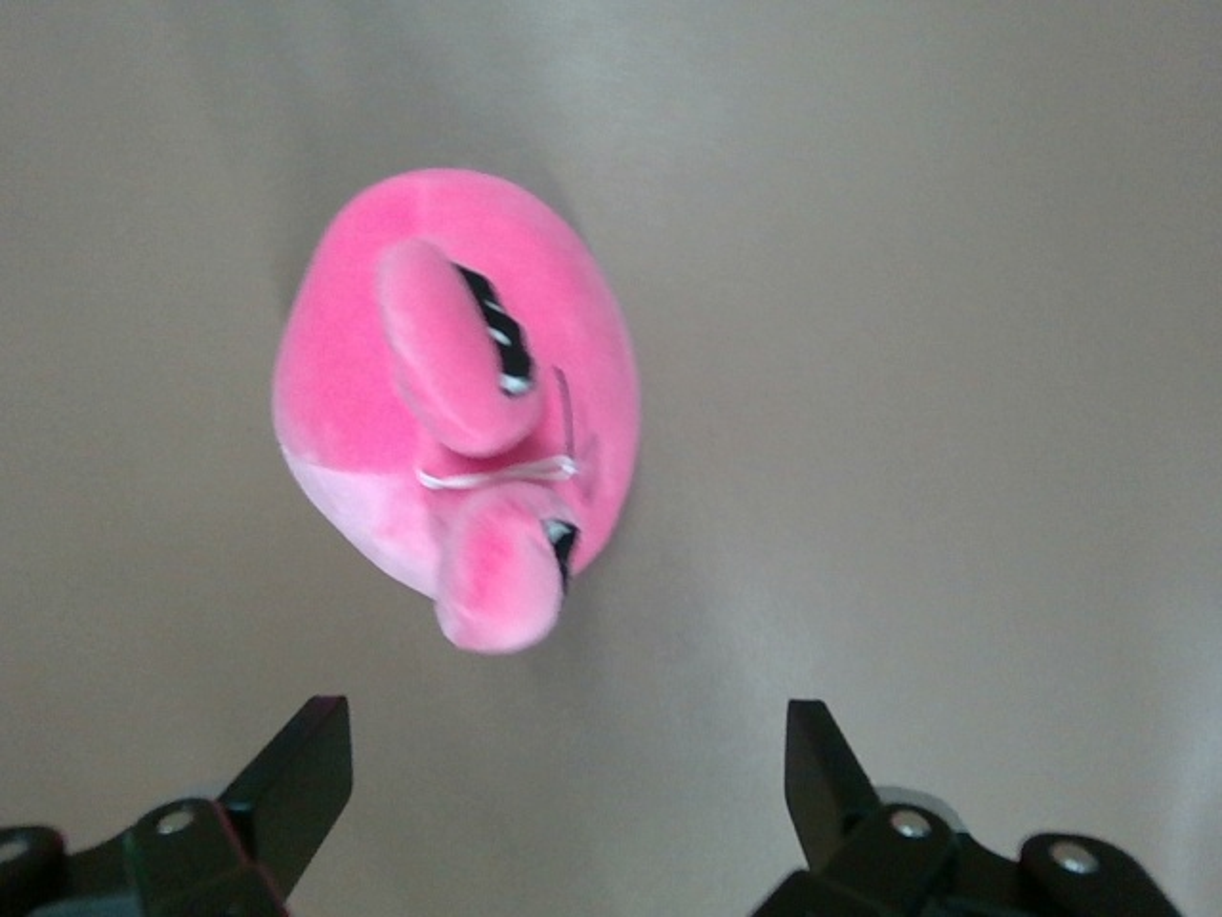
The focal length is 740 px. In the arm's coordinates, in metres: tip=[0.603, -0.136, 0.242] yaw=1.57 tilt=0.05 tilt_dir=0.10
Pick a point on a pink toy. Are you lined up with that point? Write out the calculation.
Pink toy: at (455, 402)
Going straight down, the gripper lands at: (595, 522)
Gap right in the picture: about -0.032 m
Gap up in the picture: about 0.075 m
Picture right, in the arm's axes = (cos(yaw), sin(yaw)) = (cos(1.57), sin(1.57)) = (0.001, 1.000)
Picture up, in the arm's axes = (-sin(yaw), cos(yaw)) = (-1.000, 0.001)
Move = gap right * picture right + gap up * picture up = -0.032 * (0.001, 1.000) + 0.075 * (-1.000, 0.001) = (-0.075, -0.032) m
Goal = tip + move = (0.603, -0.136) + (-0.075, -0.032) = (0.528, -0.168) m
Distance to move = sqrt((-0.075)^2 + (-0.032)^2) = 0.082 m
Lined up (within 0.02 m)? 0.082 >= 0.02, so no
